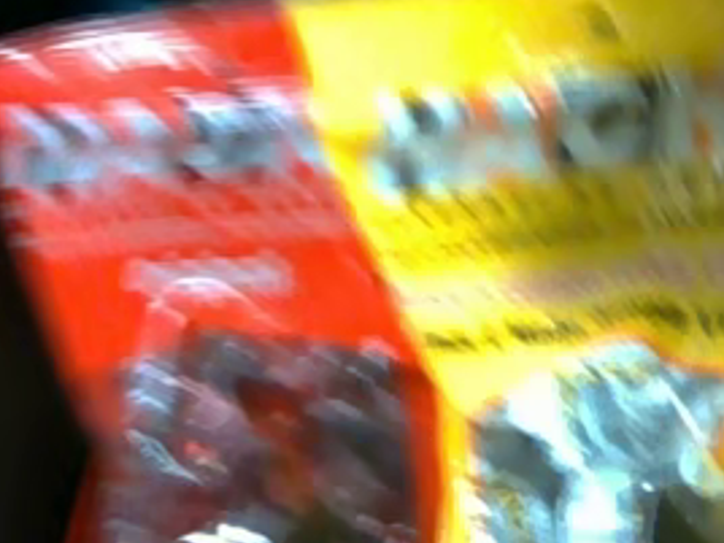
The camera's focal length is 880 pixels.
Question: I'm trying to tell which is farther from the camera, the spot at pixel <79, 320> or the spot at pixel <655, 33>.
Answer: the spot at pixel <79, 320>

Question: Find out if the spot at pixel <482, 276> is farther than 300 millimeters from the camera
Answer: nope

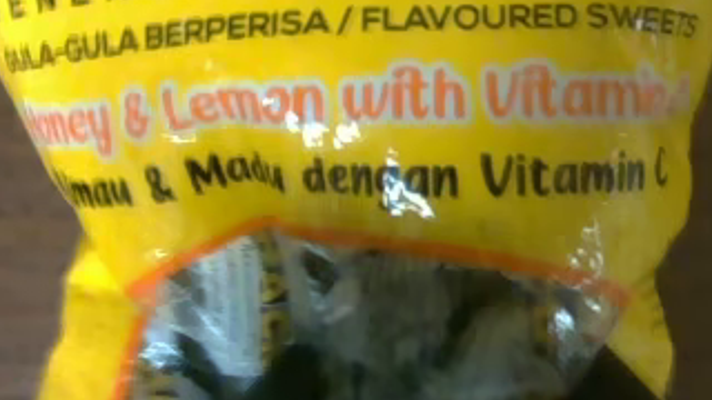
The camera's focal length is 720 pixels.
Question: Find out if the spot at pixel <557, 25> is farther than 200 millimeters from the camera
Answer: nope

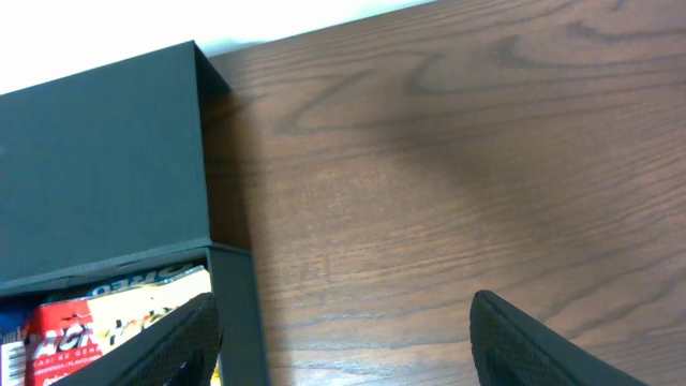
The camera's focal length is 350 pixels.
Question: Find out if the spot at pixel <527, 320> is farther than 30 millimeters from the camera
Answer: yep

